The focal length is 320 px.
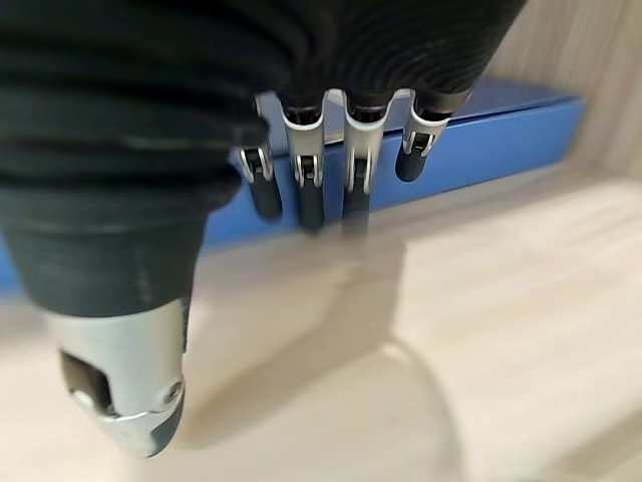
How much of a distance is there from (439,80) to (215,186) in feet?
0.186

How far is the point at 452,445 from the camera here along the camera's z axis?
8.9 centimetres

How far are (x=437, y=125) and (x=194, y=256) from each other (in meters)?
0.113

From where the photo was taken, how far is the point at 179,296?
0.208 feet

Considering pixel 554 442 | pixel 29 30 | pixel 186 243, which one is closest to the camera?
pixel 29 30

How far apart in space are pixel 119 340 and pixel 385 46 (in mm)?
75

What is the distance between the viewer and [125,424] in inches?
2.82

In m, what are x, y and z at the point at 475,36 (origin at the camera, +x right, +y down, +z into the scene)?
(0.032, -0.041, 0.060)

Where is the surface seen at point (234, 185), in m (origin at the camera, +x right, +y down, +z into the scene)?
(-0.014, -0.014, 0.065)

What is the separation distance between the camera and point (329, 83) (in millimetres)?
73

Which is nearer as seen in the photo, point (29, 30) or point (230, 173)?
point (29, 30)

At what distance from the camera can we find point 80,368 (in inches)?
2.48

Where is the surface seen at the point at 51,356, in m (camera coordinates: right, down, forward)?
(-0.096, 0.039, 0.121)

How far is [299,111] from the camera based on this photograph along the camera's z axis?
12.0cm

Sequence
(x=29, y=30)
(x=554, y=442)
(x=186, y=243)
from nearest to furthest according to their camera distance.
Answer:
(x=29, y=30) < (x=186, y=243) < (x=554, y=442)

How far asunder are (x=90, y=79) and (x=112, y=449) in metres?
0.099

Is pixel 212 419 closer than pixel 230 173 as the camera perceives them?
No

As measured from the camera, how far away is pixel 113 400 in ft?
0.221

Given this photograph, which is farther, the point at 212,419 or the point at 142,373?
the point at 212,419

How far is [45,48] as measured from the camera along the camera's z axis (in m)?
0.039

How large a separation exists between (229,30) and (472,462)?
11.2 cm

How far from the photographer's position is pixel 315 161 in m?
0.141

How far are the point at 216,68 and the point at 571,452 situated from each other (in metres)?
0.124
